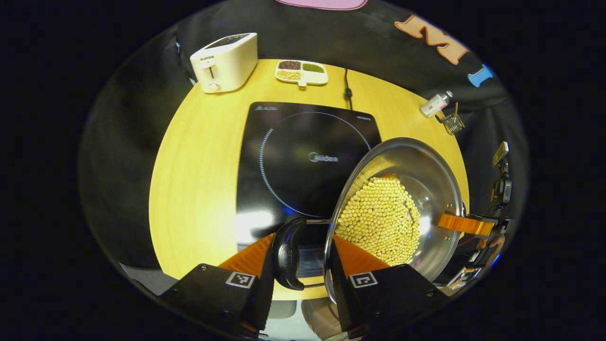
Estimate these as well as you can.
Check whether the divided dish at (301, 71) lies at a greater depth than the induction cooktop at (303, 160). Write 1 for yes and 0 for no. 1
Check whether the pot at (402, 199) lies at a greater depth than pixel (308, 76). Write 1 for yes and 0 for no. 0
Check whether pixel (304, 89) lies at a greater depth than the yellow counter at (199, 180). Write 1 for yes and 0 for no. 1
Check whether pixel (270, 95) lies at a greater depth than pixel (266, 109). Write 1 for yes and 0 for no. 1
